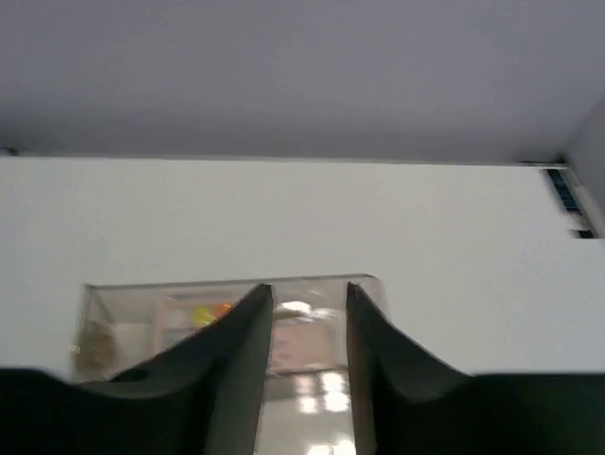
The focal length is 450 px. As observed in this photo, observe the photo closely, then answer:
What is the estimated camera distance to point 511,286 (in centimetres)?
46.1

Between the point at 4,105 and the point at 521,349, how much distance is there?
1.920 ft

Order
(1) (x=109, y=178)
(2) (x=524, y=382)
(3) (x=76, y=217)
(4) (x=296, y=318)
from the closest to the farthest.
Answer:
(2) (x=524, y=382) → (4) (x=296, y=318) → (3) (x=76, y=217) → (1) (x=109, y=178)

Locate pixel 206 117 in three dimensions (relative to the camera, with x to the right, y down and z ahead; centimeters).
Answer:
(-10.9, -12.5, 52.5)

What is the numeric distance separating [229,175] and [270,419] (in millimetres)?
265

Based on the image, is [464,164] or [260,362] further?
[464,164]

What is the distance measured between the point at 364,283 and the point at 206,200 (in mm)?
199

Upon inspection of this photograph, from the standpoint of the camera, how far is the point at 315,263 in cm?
44.9

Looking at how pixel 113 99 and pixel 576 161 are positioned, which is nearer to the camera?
pixel 113 99

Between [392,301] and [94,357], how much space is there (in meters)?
0.26

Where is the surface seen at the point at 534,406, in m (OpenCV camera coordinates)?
(0.017, 0.013, 0.031)

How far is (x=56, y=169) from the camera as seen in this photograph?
0.48 meters

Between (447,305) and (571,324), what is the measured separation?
5.28 inches

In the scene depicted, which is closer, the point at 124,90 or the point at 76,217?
the point at 76,217

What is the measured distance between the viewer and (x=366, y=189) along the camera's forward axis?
51.6 cm

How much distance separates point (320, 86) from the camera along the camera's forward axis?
0.51 metres

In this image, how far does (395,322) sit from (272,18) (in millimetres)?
313

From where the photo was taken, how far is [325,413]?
36.3cm

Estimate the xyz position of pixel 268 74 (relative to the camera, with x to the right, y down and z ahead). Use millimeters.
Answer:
(-36, -163, 487)

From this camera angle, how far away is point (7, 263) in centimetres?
41.3

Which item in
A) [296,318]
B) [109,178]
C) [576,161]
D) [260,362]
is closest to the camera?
[260,362]

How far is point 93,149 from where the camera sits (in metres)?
0.54

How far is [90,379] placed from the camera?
327 mm
